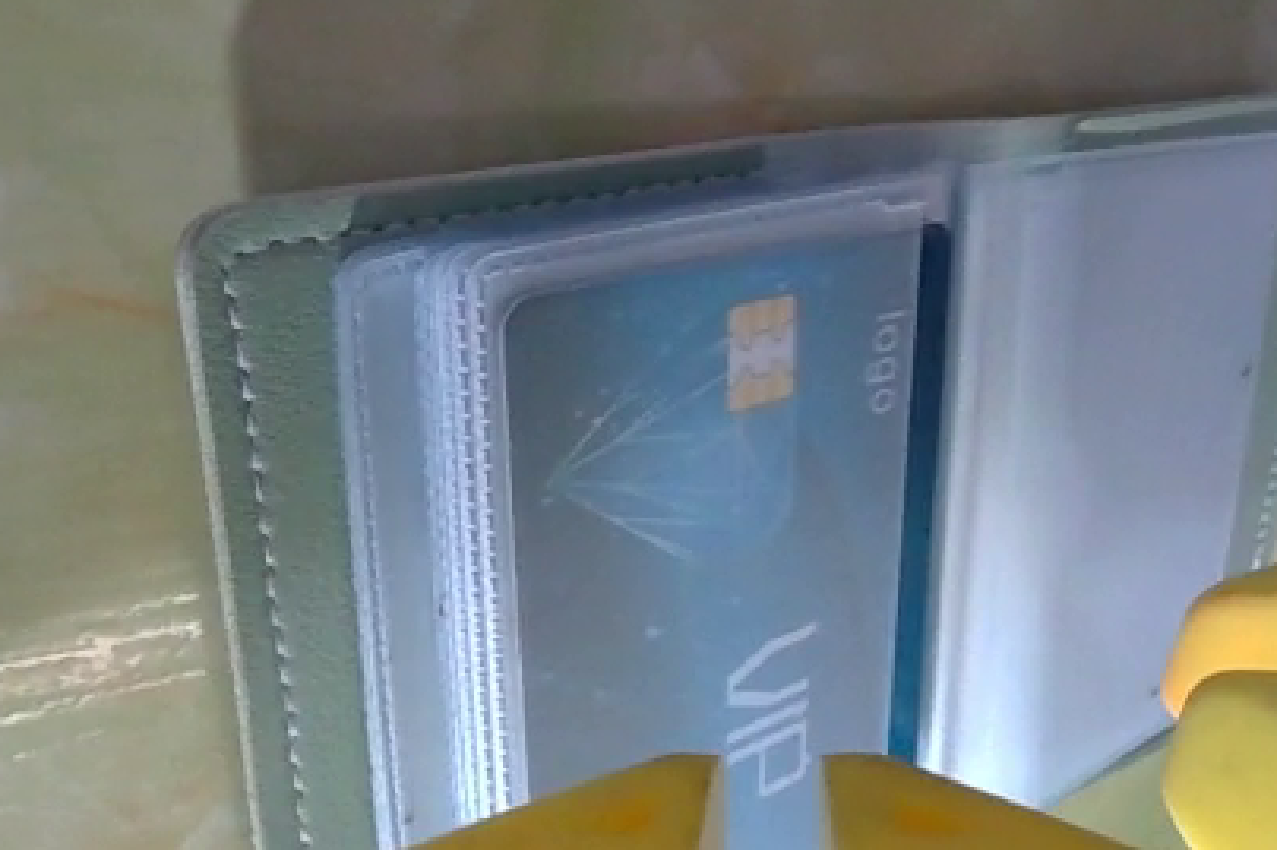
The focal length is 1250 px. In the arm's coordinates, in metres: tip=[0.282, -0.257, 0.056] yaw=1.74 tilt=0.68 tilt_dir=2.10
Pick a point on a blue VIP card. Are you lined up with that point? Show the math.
Blue VIP card: at (709, 415)
Spot straight below the gripper: (584, 589)
Gap right in the image: about 0.015 m
Gap up in the image: about 0.015 m
Image right, in the arm's axes = (cos(yaw), sin(yaw)) = (cos(1.74), sin(1.74)) = (-0.168, 0.986)
Image up, in the arm's axes = (-sin(yaw), cos(yaw)) = (-0.986, -0.168)
Move = gap right * image right + gap up * image up = 0.015 * (-0.168, 0.986) + 0.015 * (-0.986, -0.168) = (-0.017, 0.012) m
Goal = tip + move = (0.282, -0.257) + (-0.017, 0.012) = (0.265, -0.245) m
Length of the move = sqrt((-0.017)^2 + 0.012^2) = 0.021 m
Lined up (within 0.02 m)? 0.021 >= 0.02, so no
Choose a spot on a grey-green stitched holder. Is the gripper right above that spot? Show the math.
Grey-green stitched holder: at (1123, 428)
Spot straight below the gripper: (584, 589)
Gap right in the image: about 0.084 m
Gap up in the image: about -0.002 m
Image right, in the arm's axes = (cos(yaw), sin(yaw)) = (cos(1.74), sin(1.74)) = (-0.168, 0.986)
Image up, in the arm's axes = (-sin(yaw), cos(yaw)) = (-0.986, -0.168)
Move = gap right * image right + gap up * image up = 0.084 * (-0.168, 0.986) + (-0.002) * (-0.986, -0.168) = (-0.012, 0.083) m
Goal = tip + move = (0.282, -0.257) + (-0.012, 0.083) = (0.270, -0.174) m
Length of the move = sqrt((-0.012)^2 + 0.083^2) = 0.084 m
Lined up (within 0.02 m)? 0.084 >= 0.02, so no
